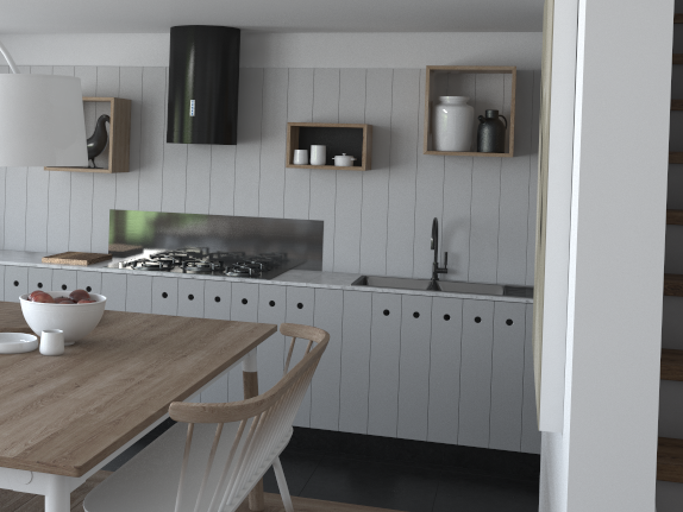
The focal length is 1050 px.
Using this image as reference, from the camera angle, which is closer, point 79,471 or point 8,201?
point 79,471

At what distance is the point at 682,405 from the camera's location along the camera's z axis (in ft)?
9.75

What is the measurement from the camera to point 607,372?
2429 mm

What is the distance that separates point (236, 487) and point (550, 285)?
3.43 ft

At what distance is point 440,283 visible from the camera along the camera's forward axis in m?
6.04

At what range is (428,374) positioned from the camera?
18.5 feet

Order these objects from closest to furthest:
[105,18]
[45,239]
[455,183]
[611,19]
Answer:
[611,19]
[105,18]
[455,183]
[45,239]

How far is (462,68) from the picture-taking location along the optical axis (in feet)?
18.8

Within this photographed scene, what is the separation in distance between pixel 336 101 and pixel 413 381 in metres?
1.67

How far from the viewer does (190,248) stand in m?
6.37

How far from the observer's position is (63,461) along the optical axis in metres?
2.39

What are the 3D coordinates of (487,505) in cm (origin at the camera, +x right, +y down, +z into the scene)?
(65, 113, 512)

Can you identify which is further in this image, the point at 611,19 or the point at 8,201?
the point at 8,201

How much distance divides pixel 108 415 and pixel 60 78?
3.55 feet

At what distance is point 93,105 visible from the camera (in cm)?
639

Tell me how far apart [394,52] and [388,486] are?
7.89 feet

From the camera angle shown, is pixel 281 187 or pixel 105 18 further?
pixel 281 187

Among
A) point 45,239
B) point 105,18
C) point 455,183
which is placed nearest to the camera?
point 105,18

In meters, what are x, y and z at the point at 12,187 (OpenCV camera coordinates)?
(-2.10, -0.43, 6.53)

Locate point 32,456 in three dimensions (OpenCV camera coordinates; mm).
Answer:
(-707, 466, 2402)

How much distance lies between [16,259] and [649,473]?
14.7 ft

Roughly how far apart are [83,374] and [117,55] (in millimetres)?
3540

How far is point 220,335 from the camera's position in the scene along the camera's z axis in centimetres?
404
